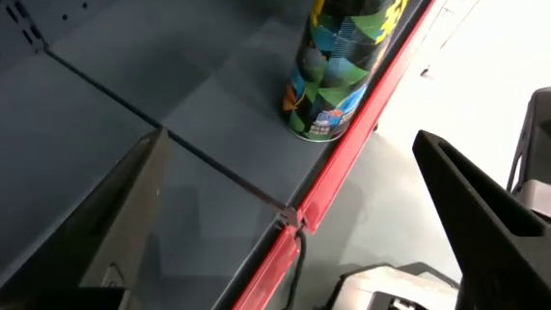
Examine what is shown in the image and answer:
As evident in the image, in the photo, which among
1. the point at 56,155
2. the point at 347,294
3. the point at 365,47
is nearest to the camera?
the point at 365,47

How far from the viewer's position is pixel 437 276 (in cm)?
102.7

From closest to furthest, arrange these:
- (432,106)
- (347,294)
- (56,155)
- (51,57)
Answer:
(56,155)
(51,57)
(347,294)
(432,106)

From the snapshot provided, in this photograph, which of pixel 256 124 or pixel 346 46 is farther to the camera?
pixel 256 124

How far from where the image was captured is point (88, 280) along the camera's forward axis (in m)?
0.069

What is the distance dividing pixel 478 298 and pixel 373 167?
1.360m

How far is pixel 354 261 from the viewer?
3.849 ft

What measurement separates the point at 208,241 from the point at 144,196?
0.501 ft

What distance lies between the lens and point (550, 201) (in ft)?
1.389

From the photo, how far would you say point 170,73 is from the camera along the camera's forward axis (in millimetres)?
321

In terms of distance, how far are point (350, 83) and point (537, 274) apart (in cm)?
18.8

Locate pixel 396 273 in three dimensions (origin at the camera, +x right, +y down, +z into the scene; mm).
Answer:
(361, 358, 975)

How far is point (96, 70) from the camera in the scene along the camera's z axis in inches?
12.25

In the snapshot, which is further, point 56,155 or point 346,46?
point 56,155

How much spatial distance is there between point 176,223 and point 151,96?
130 mm

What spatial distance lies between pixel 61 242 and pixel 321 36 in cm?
19.6

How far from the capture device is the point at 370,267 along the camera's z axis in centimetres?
97.8

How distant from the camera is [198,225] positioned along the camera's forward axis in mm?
249

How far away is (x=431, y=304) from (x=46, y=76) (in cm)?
109.3

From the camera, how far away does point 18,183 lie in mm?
248

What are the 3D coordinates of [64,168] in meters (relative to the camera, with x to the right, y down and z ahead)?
(-0.173, 0.011, 0.258)

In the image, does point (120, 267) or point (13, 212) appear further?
point (13, 212)

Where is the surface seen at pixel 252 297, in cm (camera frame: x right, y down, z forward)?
(-1.7, 10.5, 23.4)
